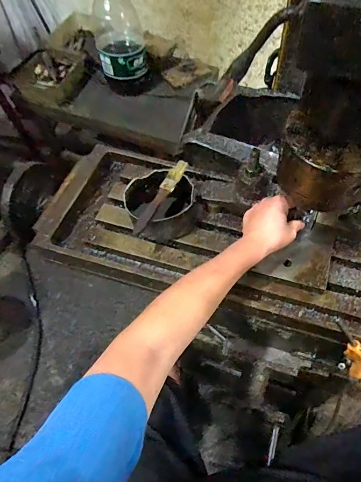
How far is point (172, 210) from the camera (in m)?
0.519
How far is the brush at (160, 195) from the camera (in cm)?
53.1
